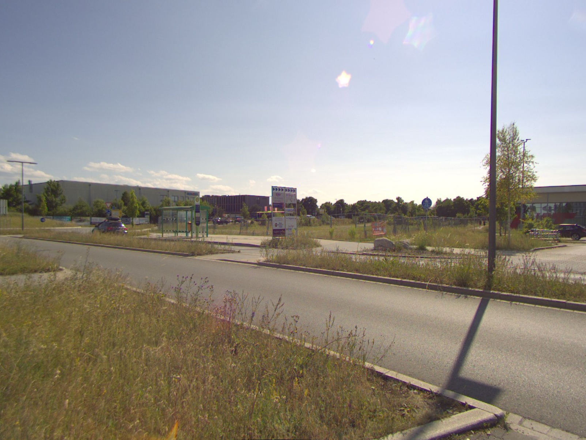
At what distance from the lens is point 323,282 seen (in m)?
8.42

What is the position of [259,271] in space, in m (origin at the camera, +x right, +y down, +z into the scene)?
(-0.95, 1.38, 10.01)

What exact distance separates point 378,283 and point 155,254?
9.55 meters

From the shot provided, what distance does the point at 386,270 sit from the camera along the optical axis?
9205 millimetres

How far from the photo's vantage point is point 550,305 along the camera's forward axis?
628 cm

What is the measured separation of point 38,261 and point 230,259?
5934mm

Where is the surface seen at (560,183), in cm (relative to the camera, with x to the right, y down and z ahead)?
(3703, -484, 5181)

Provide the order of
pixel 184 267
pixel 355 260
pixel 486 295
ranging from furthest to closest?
1. pixel 184 267
2. pixel 355 260
3. pixel 486 295

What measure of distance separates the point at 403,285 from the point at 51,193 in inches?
3470

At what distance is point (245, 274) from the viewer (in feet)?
31.3

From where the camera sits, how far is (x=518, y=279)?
7.59m

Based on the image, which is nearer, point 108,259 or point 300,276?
point 300,276

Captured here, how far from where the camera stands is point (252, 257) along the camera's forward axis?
41.5 ft

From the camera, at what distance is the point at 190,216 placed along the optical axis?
2860 cm

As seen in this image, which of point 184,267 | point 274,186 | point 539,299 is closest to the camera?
point 539,299

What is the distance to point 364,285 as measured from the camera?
8127 mm

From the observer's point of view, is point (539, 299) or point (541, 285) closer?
point (539, 299)

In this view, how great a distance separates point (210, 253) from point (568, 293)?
11235 mm

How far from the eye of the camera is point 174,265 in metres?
11.4

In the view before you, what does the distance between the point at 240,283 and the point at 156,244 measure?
9646 mm

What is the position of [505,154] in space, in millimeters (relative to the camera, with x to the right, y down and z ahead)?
(12010, -3578, 21019)

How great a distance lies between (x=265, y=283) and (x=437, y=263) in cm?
405

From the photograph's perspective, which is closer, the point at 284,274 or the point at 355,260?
the point at 284,274
